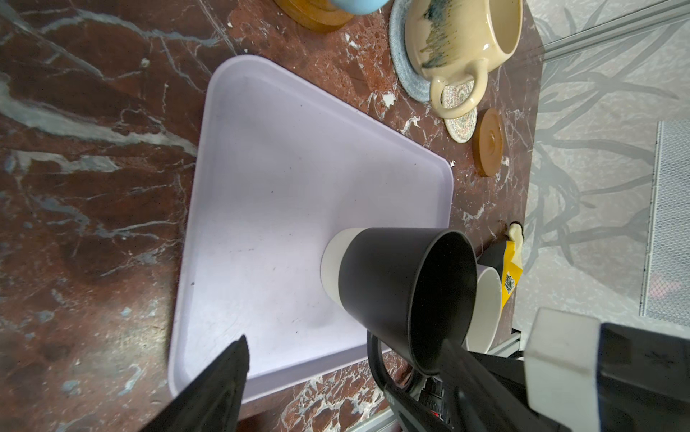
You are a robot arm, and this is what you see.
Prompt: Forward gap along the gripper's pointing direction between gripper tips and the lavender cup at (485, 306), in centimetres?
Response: 14 cm

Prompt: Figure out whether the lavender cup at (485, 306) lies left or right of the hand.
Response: Right

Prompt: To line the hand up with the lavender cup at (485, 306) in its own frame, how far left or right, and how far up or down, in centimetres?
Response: Right 17 cm / down 13 cm

